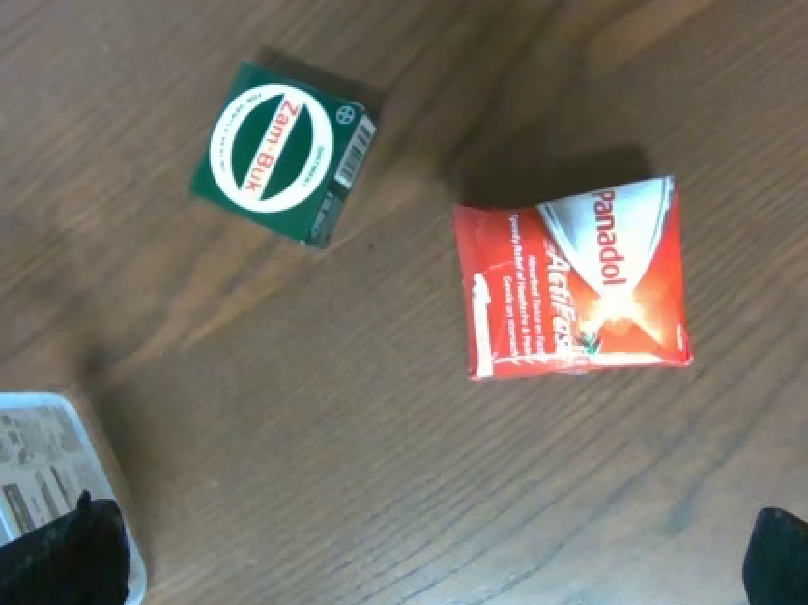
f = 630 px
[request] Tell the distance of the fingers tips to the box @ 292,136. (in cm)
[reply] 21.4 centimeters.
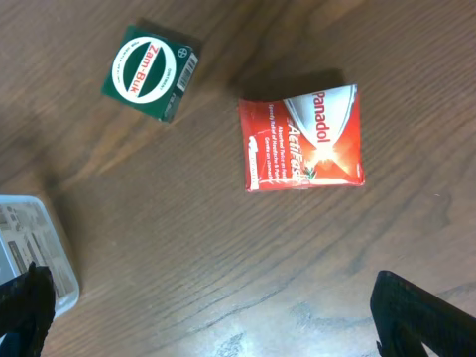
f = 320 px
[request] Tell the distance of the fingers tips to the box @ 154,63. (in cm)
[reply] 21.3 centimeters.
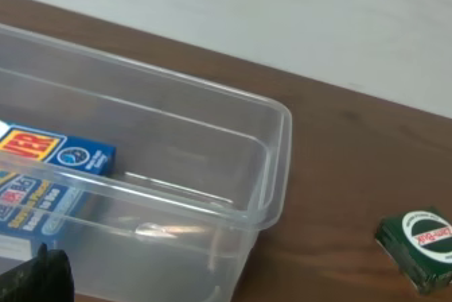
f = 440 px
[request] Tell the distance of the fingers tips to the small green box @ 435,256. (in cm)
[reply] 27.7 centimeters.
